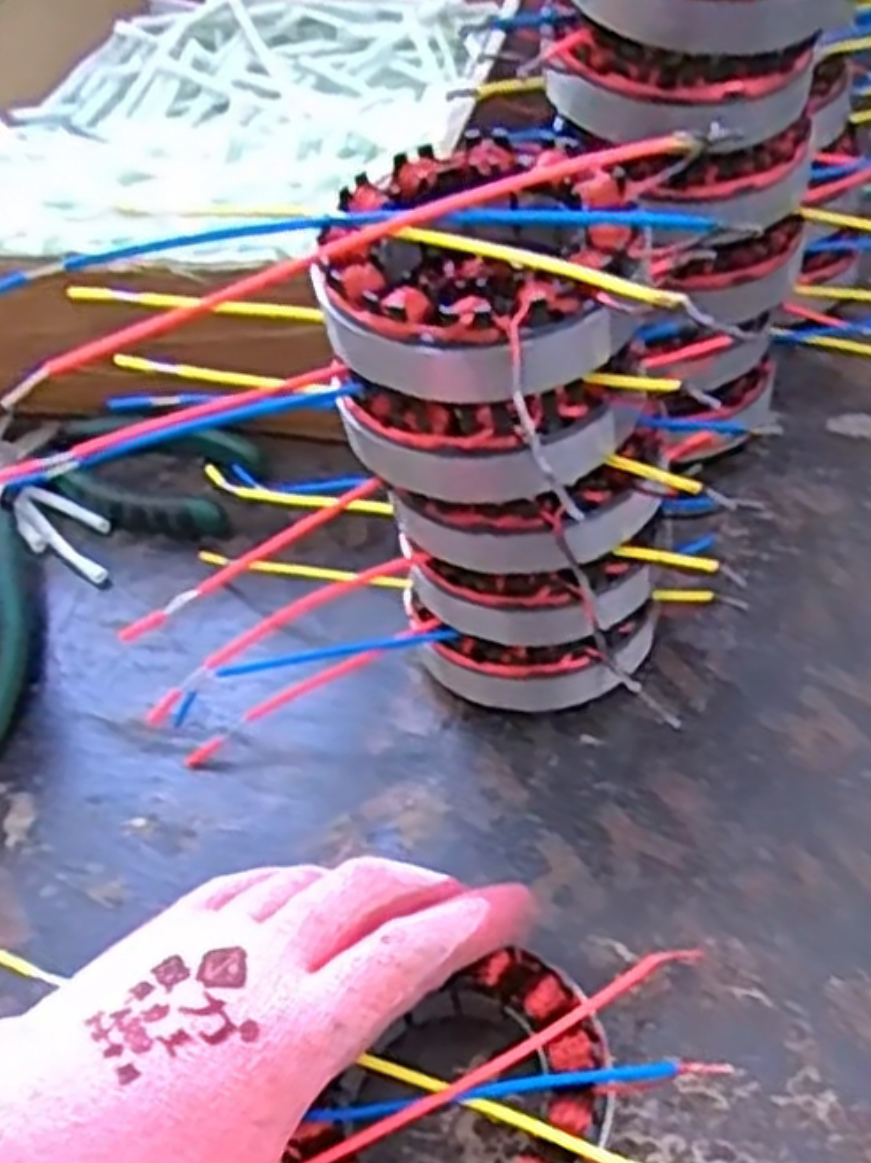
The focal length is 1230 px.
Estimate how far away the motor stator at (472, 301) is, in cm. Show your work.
Edge pixels: (312, 269), (641, 269)
Real span ~ 8.7 cm
Span in the image = 641 - 312 = 329 px
Distance from the camera = focal length * real span / span in the image = 1230 * 8.7 / 329 = 32.5 cm
